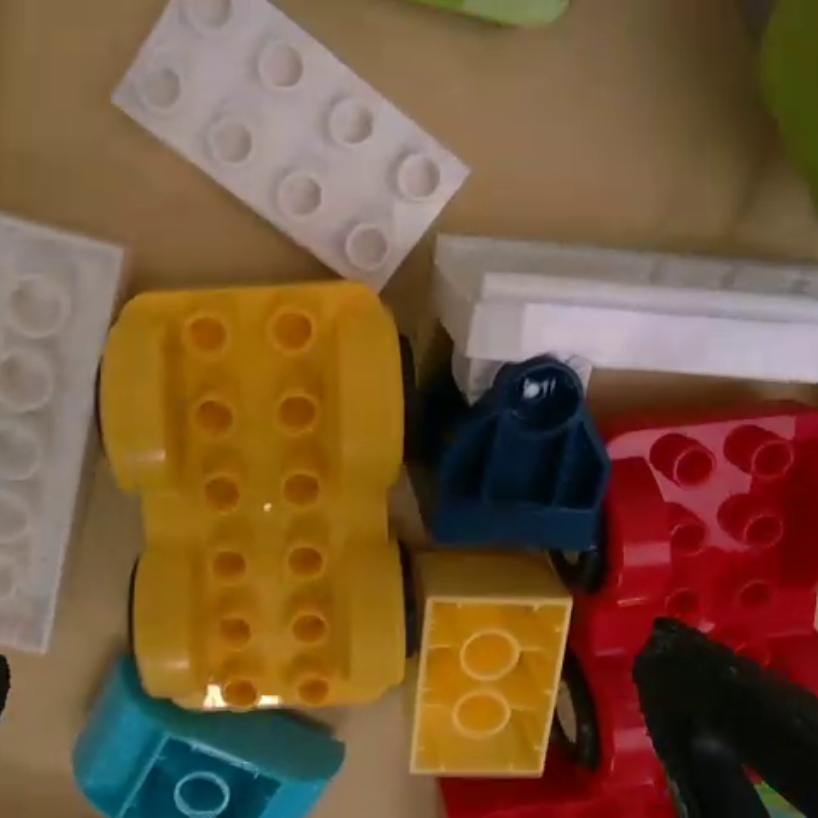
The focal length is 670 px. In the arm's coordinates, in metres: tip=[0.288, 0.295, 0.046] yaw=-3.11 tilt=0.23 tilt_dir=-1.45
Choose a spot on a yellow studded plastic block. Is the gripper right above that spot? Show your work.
Yellow studded plastic block: pixel (254, 404)
Spot straight below the gripper: (320, 523)
Error right in the image ≈ -0.013 m
Error up in the image ≈ 0.026 m
Image right, in the arm's axes = (cos(yaw), sin(yaw)) = (cos(-3.11), sin(-3.11)) = (-1.000, -0.032)
Image up, in the arm's axes = (-sin(yaw), cos(yaw)) = (0.032, -1.000)
Move = error right · image right + error up · image up = -0.013 · (-1.000, -0.032) + 0.026 · (0.032, -1.000) = (0.014, -0.026) m
Target = tip + move = (0.288, 0.295) + (0.014, -0.026) = (0.302, 0.269) m
Distance to move = √(0.014² + (-0.026)²) = 0.030 m
Lined up (within 0.02 m)? 0.030 ≥ 0.02, so no
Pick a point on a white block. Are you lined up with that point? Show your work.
White block: pixel (227, 80)
Spot straight below the gripper: (320, 523)
Error right in the image ≈ -0.018 m
Error up in the image ≈ 0.090 m
Image right, in the arm's axes = (cos(yaw), sin(yaw)) = (cos(-3.11), sin(-3.11)) = (-1.000, -0.032)
Image up, in the arm's axes = (-sin(yaw), cos(yaw)) = (0.032, -1.000)
Move = error right · image right + error up · image up = -0.018 · (-1.000, -0.032) + 0.090 · (0.032, -1.000) = (0.021, -0.089) m
Target = tip + move = (0.288, 0.295) + (0.021, -0.089) = (0.309, 0.206) m
Distance to move = √(0.021² + (-0.089)²) = 0.091 m
Lined up (within 0.02 m)? 0.091 ≥ 0.02, so no
